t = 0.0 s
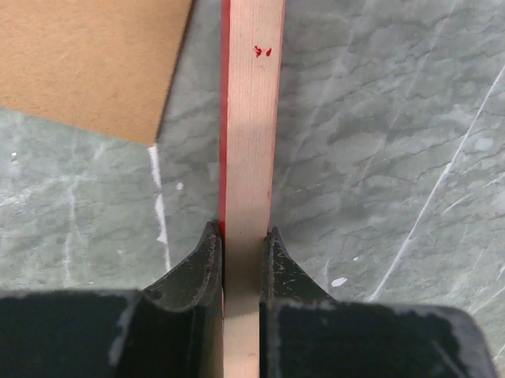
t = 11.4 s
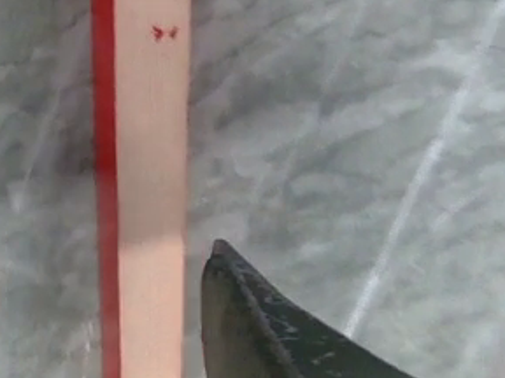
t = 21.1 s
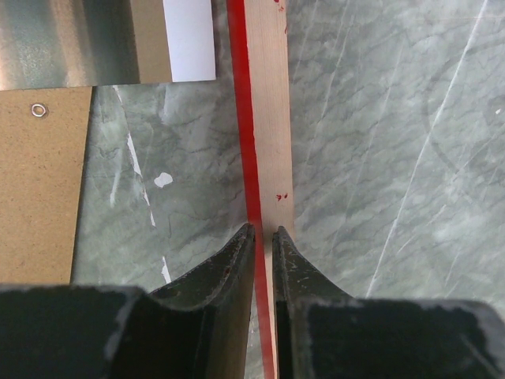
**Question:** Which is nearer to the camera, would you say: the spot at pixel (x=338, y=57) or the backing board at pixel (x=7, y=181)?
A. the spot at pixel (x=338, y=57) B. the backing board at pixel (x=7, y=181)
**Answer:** B. the backing board at pixel (x=7, y=181)

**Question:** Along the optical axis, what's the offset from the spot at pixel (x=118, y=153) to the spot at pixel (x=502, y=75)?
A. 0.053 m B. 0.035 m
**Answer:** A. 0.053 m

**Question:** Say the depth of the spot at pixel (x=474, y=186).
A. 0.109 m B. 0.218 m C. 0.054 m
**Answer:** B. 0.218 m

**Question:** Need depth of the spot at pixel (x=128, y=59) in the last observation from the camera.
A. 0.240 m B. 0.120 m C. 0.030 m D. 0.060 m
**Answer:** B. 0.120 m

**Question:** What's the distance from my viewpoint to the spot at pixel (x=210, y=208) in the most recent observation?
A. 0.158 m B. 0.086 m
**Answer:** A. 0.158 m

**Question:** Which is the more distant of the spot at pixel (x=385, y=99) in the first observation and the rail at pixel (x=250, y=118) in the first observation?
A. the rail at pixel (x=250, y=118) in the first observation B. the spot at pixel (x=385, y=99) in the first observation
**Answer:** B. the spot at pixel (x=385, y=99) in the first observation

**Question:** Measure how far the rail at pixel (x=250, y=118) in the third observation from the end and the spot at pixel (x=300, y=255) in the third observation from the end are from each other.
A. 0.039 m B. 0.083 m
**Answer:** B. 0.083 m

